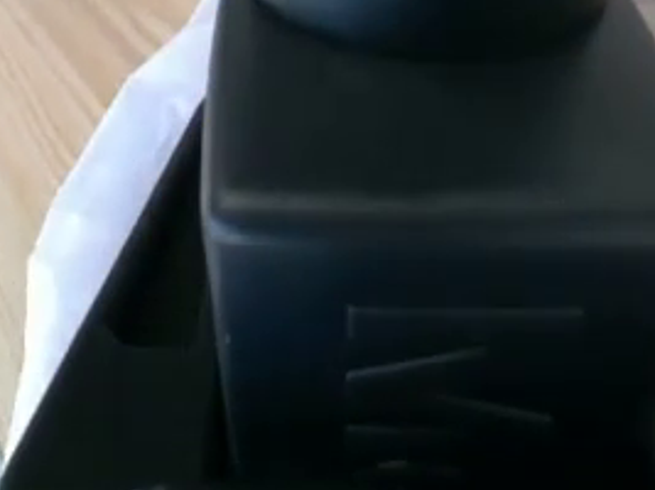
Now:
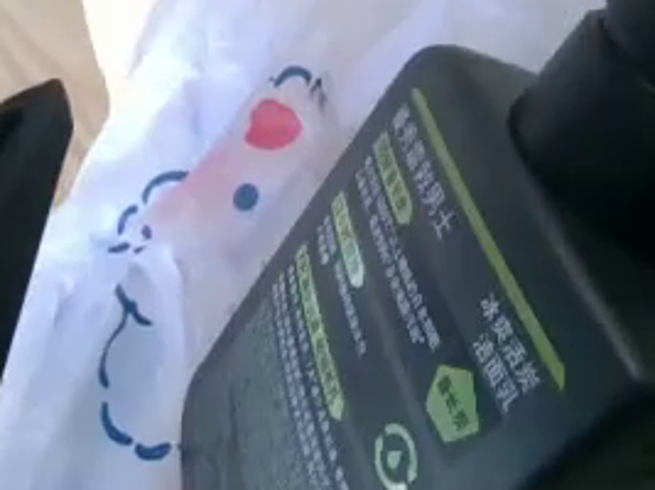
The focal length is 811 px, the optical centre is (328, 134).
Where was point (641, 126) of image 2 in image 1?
moved
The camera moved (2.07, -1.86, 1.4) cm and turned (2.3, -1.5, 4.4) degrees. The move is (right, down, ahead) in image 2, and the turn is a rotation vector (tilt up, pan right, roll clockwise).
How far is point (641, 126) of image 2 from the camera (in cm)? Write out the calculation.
In image 1: it moved, so can't triangulate
Depth ≈ 8.6 cm
